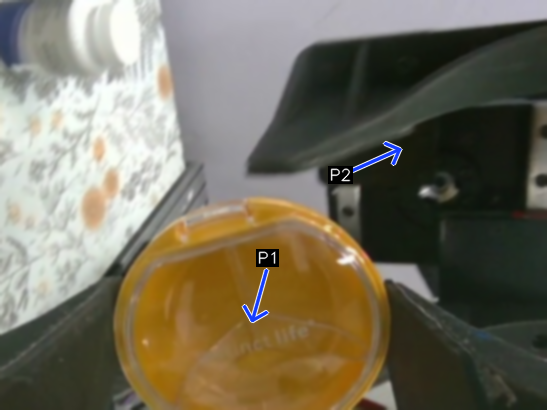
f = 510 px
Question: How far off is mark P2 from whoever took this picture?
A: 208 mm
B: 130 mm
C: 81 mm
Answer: A

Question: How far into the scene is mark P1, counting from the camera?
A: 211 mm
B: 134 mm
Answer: B

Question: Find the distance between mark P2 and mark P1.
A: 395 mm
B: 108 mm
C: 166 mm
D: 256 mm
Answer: B

